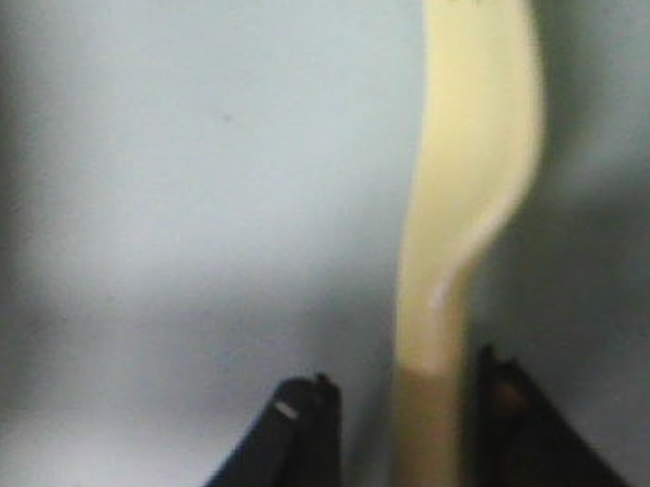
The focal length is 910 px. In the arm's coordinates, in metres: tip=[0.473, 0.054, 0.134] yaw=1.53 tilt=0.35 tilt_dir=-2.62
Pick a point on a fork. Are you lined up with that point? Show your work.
Fork: at (480, 123)
Going straight down, the gripper lands at: (410, 443)
Offset right in the picture ≈ 0.009 m
Offset up in the picture ≈ 0.040 m
Picture right, in the arm's axes = (cos(yaw), sin(yaw)) = (cos(1.53), sin(1.53)) = (0.041, 0.999)
Picture up, in the arm's axes = (-sin(yaw), cos(yaw)) = (-0.999, 0.041)
Move = offset right * picture right + offset up * picture up = 0.009 * (0.041, 0.999) + 0.040 * (-0.999, 0.041) = (-0.040, 0.011) m
Target = tip + move = (0.473, 0.054) + (-0.040, 0.011) = (0.433, 0.065) m
Length of the move = sqrt((-0.040)^2 + 0.011^2) = 0.041 m
Lined up (within 0.02 m)? 0.041 >= 0.02, so no
